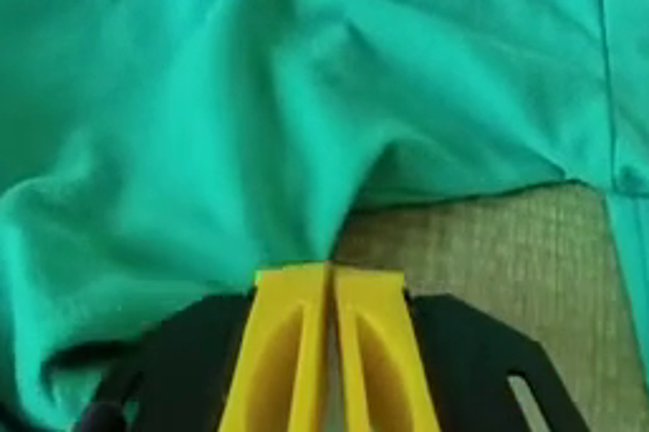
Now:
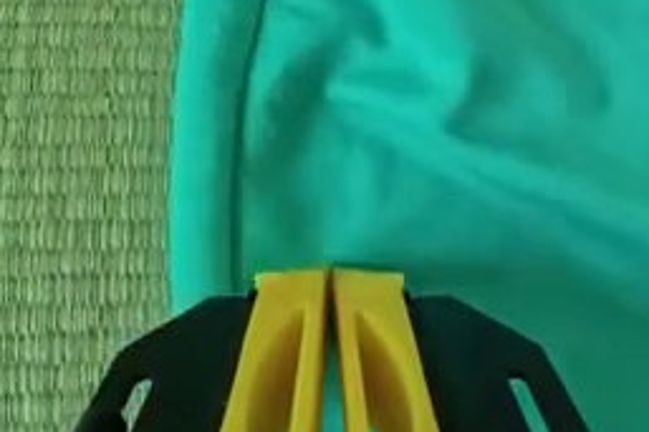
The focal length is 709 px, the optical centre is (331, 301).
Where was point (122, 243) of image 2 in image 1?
out of view
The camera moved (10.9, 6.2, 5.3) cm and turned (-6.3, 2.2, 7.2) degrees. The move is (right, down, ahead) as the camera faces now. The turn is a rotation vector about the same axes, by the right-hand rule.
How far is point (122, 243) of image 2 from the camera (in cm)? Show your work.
In image 1: out of view, so can't triangulate
Depth by eye ≈ 19.0 cm
